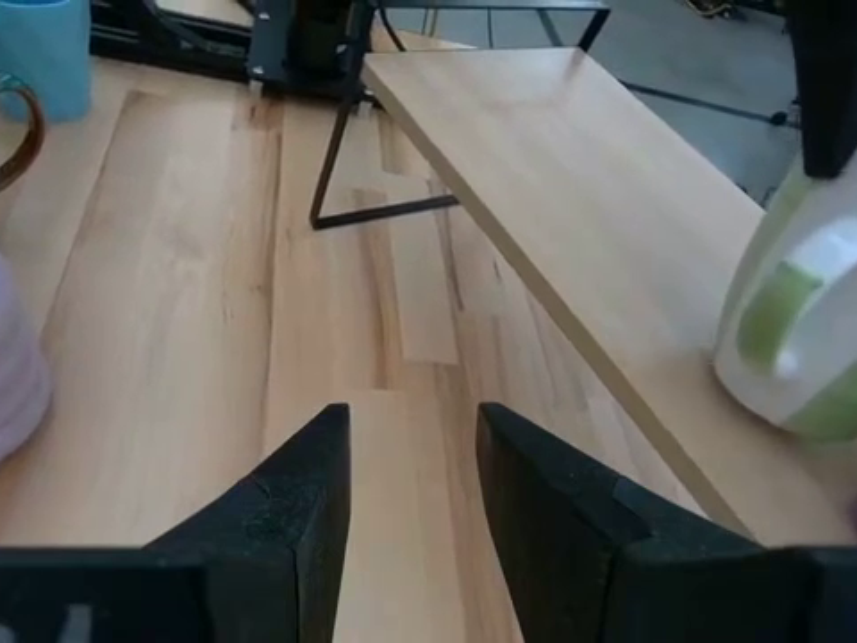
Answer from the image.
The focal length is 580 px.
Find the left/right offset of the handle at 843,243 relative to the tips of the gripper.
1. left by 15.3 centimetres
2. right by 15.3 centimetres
2. right by 15.3 centimetres
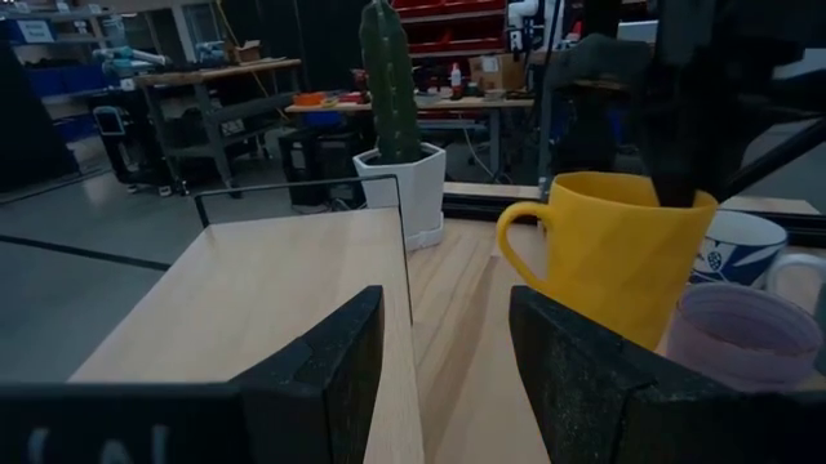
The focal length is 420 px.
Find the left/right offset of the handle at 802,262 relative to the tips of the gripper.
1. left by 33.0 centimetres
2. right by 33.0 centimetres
2. right by 33.0 centimetres
